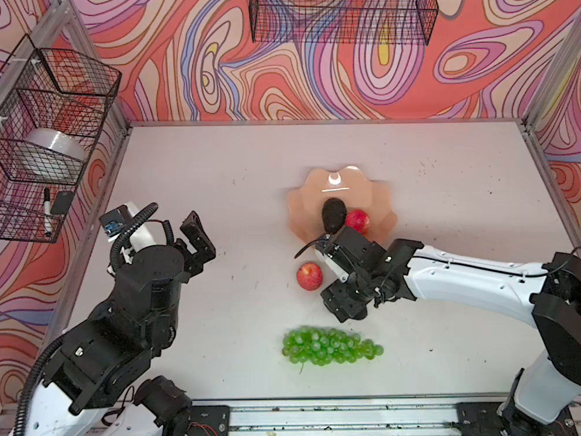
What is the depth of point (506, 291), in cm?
49.8
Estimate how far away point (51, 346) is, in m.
0.47
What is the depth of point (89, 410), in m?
0.44
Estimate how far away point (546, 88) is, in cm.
117.9
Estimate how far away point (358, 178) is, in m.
1.05
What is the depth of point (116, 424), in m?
0.61
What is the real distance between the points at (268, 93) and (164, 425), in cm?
82.6
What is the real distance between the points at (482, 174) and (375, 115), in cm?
34.2
